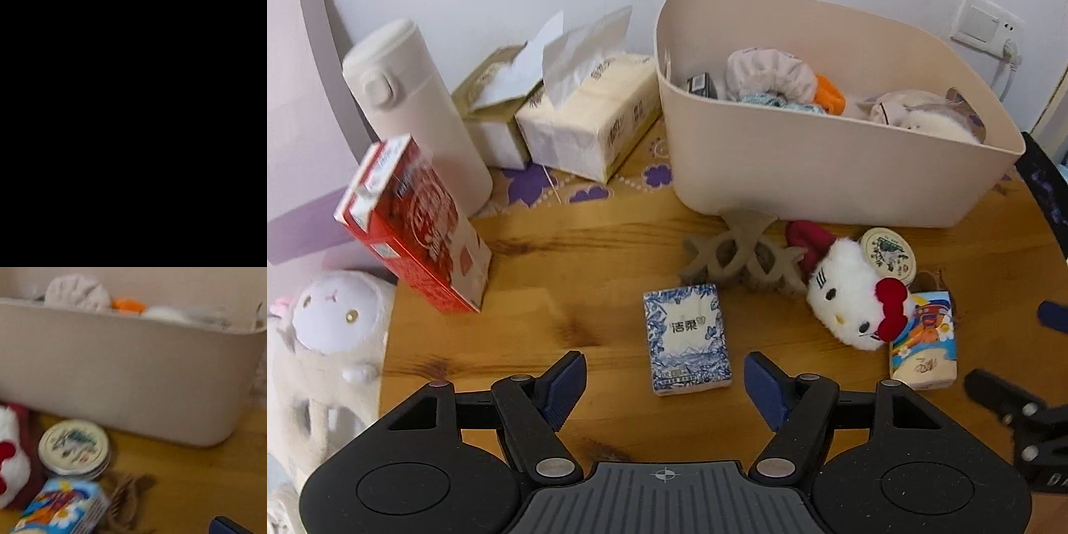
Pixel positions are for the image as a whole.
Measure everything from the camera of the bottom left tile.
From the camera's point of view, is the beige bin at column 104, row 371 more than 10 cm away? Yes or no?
yes
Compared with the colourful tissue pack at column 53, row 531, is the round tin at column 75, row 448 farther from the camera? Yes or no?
yes
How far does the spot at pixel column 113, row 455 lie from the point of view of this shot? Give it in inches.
10.2 in
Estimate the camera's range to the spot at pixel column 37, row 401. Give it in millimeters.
266 mm
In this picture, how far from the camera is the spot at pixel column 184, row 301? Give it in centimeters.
36.7 cm
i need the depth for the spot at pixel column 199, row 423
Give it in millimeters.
241 mm
